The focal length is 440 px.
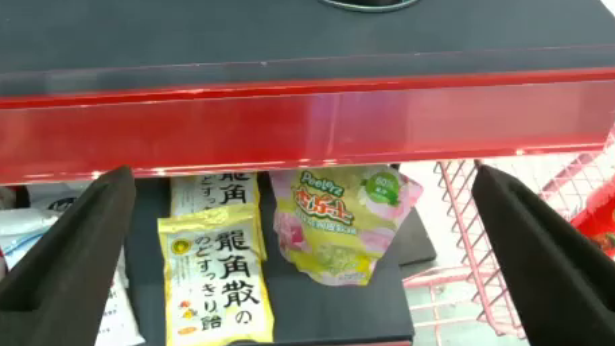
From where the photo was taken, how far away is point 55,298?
0.243 feet

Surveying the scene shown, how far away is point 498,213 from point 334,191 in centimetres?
35.3

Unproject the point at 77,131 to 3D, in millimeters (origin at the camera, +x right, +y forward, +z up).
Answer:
(-96, 176, 18)

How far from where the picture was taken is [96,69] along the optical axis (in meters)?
0.170

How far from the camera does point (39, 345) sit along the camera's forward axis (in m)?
0.067

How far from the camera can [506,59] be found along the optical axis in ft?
0.632

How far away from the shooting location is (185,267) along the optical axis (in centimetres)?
53.2

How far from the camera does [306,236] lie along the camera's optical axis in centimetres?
51.3

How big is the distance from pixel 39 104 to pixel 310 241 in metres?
0.377

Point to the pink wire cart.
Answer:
(474,296)

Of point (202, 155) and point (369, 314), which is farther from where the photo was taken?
point (369, 314)

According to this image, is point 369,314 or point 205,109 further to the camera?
point 369,314

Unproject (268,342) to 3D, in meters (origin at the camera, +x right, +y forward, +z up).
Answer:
(-0.047, 0.508, -0.201)

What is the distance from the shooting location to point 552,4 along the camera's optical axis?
21.9cm

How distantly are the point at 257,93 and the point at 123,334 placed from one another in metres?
0.418

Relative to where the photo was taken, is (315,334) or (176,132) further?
(315,334)

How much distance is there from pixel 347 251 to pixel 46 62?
391 mm

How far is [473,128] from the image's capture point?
0.666 ft
